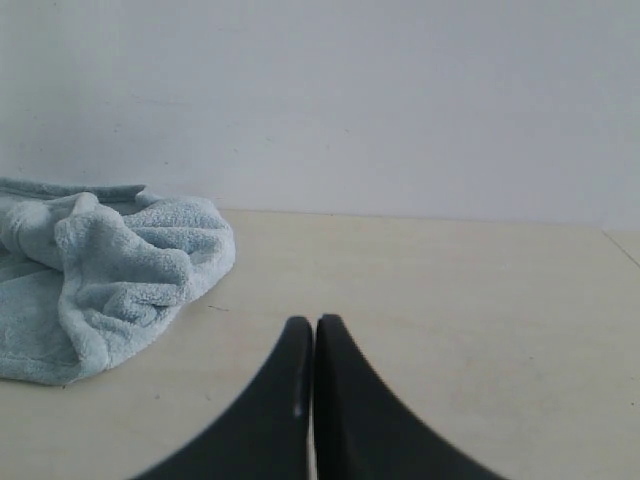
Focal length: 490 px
**Question:** Which sits further from the lens, the spot at (65, 29) or the crumpled towel at (110, 270)? Tell me briefly.
**Answer:** That would be the spot at (65, 29).

**Question:** Which sits further from the lens, the spot at (532, 201) or the spot at (100, 309)? Tell me briefly.
**Answer:** That would be the spot at (532, 201).

**Question:** Which sits further from the lens, the spot at (288, 67) or the spot at (558, 356)? Tell me briefly.
**Answer:** That would be the spot at (288, 67).

**Question:** Please tell me the depth of the spot at (422, 376) as seen from the camera. Give it in cm. Tell me briefly.
**Answer:** That's 41.0cm.

**Question:** What's the camera's distance to the spot at (540, 399) in cm? Tell me briefly.
**Answer:** Somewhere near 39.4cm.

**Question:** Measure the spot at (532, 201) to the crumpled towel at (110, 270), straight line. Give it in cm. Tell me briefly.
**Answer:** About 54.2cm apart.

